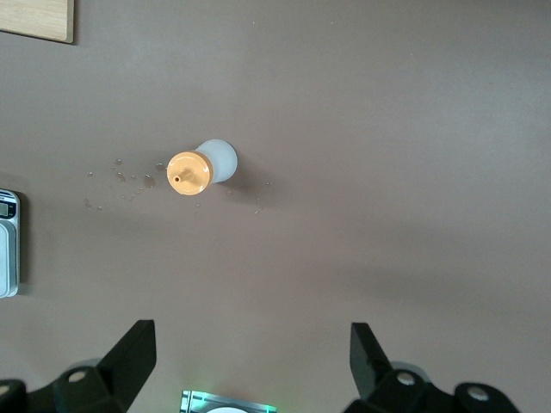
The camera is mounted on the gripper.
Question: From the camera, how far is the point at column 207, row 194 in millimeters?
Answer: 576 millimetres.

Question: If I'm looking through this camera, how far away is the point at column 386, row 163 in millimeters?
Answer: 551 millimetres.

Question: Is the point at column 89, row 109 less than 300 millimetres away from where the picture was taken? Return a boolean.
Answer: False

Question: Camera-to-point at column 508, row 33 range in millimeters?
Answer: 499 millimetres.

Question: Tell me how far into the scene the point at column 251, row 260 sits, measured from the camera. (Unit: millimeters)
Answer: 601 millimetres.

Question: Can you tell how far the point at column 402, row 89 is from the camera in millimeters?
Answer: 523 millimetres.

